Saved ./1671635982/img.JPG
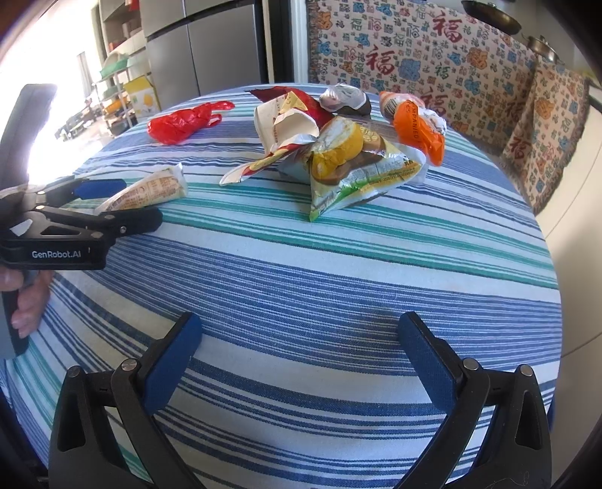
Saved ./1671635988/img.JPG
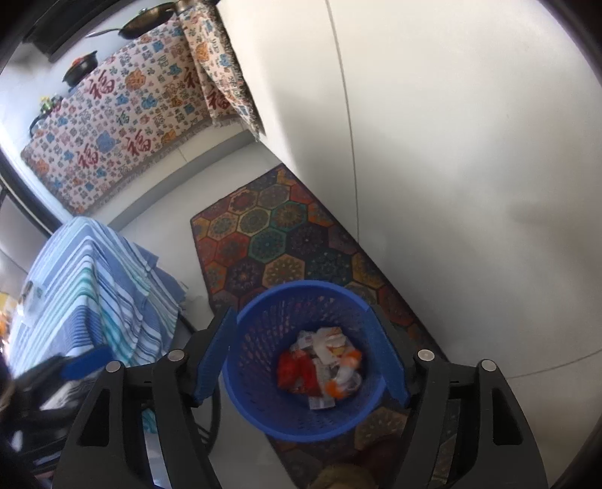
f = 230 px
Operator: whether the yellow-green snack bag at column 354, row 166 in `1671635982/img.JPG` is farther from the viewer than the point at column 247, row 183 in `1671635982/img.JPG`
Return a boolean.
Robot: False
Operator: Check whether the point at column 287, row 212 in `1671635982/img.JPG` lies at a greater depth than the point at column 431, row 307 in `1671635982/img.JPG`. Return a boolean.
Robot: True
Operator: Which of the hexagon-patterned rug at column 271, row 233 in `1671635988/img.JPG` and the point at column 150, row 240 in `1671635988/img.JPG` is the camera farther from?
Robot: The point at column 150, row 240 in `1671635988/img.JPG`
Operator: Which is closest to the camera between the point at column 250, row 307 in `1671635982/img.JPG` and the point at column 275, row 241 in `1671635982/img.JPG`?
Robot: The point at column 250, row 307 in `1671635982/img.JPG`
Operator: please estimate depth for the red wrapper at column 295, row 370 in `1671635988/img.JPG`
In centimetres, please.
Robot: Roughly 45.5 centimeters
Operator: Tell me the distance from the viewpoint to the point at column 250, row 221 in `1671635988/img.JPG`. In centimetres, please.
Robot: Roughly 82.1 centimeters
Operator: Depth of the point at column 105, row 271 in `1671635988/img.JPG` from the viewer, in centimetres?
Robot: Roughly 29.6 centimeters
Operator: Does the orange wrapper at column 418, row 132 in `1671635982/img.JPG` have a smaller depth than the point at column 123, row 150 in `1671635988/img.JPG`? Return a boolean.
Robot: True
